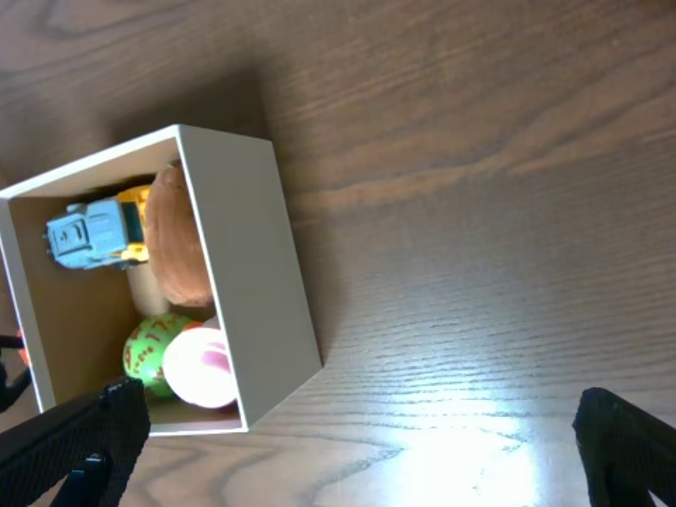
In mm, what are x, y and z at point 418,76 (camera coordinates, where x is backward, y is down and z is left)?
(-311, -122, -56)

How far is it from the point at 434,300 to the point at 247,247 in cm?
13.6

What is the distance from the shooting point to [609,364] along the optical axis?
28.3cm

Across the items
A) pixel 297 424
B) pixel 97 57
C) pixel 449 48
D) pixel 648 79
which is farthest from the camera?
pixel 97 57

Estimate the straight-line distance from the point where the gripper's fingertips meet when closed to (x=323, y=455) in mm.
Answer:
314

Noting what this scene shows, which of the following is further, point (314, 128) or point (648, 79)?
point (314, 128)

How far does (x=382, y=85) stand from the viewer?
1.055 ft

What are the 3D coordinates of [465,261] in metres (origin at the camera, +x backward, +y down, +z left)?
(-0.313, 0.005, -0.088)

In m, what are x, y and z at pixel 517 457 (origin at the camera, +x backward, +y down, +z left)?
(-0.313, 0.142, -0.126)

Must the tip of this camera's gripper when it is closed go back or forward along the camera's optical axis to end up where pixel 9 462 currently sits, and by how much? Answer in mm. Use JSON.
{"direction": "back", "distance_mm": 29}

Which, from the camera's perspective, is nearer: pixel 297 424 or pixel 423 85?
pixel 423 85

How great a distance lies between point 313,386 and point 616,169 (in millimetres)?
269

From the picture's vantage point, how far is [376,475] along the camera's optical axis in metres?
0.361

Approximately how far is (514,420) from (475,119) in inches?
8.19

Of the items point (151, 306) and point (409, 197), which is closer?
point (409, 197)

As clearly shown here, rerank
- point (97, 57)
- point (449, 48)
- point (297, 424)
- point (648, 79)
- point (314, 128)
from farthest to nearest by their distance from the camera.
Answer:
1. point (97, 57)
2. point (297, 424)
3. point (314, 128)
4. point (449, 48)
5. point (648, 79)

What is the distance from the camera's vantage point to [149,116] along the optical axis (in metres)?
0.408

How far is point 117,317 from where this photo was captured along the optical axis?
42.1cm

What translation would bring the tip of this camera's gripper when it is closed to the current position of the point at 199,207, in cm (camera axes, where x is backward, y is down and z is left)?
(-17.6, -6.1, 8.5)

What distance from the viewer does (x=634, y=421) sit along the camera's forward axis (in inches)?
2.96

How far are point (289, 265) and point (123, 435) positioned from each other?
262 millimetres

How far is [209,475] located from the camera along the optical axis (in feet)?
1.418

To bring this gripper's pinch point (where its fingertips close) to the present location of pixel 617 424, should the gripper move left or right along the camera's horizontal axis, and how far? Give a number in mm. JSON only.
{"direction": "right", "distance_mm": 46}

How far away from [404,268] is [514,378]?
0.107 m

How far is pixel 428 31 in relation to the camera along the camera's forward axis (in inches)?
11.98

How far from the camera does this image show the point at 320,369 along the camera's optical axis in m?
0.369

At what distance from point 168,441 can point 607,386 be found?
0.387 m
